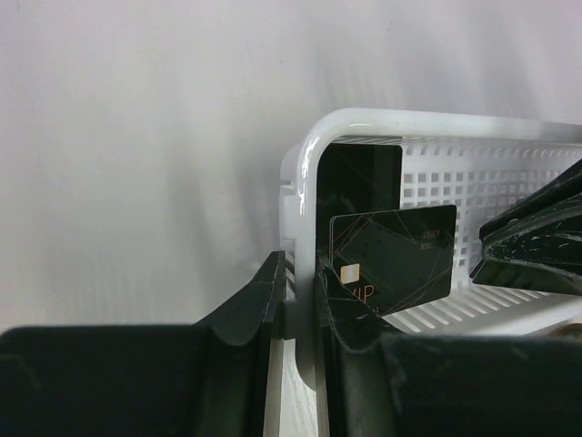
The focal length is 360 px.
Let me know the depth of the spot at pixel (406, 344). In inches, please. ~1.3 in.
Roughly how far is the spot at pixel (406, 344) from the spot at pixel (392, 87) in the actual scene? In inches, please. ~9.2 in.
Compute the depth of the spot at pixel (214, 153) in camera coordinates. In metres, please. ~0.181 m.
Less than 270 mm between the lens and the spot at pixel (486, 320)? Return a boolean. True
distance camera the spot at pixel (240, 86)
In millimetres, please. ~195 mm.
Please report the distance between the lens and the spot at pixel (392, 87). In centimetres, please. ~23.7 cm.
